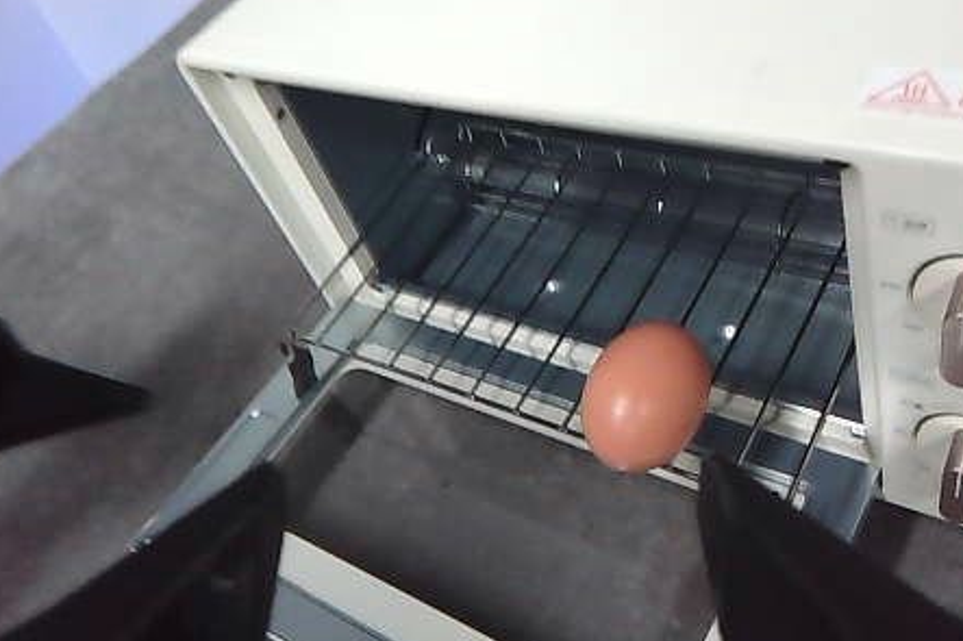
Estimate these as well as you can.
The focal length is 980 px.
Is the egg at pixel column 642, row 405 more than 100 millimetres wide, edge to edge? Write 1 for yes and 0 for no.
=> 0
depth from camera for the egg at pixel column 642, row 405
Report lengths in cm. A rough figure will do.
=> 37 centimetres.
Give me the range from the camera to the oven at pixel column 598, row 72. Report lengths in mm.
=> 326 millimetres.
